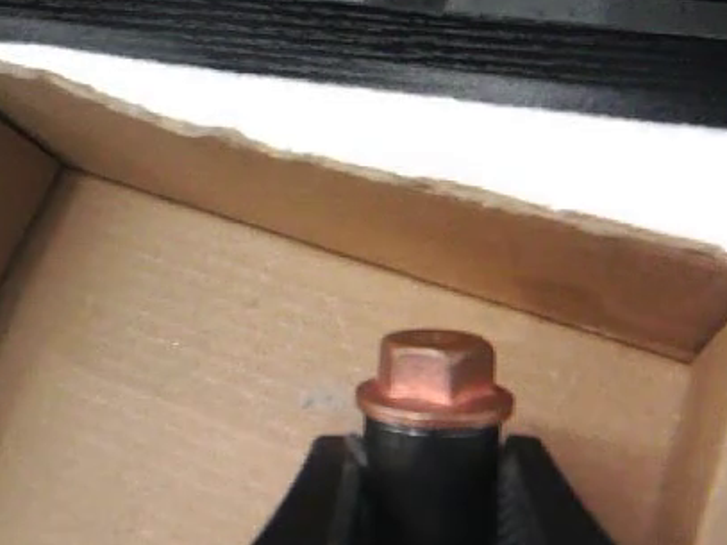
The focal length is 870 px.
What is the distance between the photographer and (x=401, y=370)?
108 millimetres

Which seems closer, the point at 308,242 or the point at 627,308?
the point at 627,308

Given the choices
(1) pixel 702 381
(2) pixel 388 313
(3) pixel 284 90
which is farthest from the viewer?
(3) pixel 284 90

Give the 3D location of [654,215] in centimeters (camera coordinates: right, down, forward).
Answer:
(5.8, -1.1, 16.9)

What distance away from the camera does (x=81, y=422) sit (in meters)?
0.179

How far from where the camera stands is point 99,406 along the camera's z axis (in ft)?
0.589

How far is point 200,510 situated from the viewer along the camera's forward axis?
0.168 metres

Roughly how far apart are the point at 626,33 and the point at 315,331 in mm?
91

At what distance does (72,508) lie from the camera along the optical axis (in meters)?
0.174

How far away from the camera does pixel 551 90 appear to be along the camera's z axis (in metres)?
0.183

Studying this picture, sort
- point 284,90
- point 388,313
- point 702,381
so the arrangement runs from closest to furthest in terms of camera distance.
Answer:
1. point 702,381
2. point 388,313
3. point 284,90

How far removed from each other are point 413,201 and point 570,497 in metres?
0.056

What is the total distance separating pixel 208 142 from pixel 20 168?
0.059 metres

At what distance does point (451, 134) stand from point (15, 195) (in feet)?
0.300

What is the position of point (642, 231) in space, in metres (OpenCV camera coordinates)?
(0.039, -0.006, 0.119)

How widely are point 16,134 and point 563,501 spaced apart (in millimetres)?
137

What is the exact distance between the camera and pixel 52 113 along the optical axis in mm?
162

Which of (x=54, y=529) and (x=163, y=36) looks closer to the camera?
(x=54, y=529)

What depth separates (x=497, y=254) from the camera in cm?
14.5

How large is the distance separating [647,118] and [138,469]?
0.125 meters

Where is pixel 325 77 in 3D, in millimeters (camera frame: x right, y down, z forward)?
(-8, -44, 197)

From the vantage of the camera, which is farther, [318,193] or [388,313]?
[388,313]

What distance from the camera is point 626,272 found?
13.2 cm
